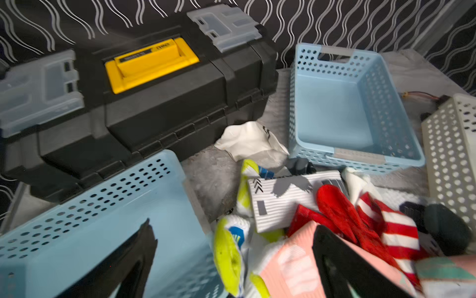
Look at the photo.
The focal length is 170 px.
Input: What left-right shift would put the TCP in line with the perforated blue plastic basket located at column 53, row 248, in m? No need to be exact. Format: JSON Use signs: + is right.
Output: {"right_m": -0.30}
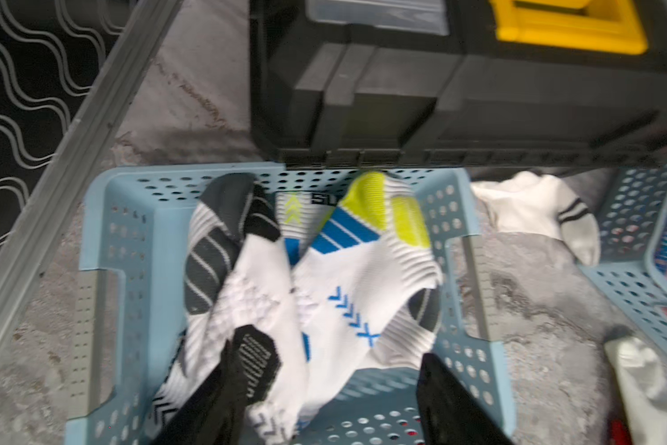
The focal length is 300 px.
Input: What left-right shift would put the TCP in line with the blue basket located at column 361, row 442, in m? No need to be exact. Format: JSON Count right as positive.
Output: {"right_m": 0.02}
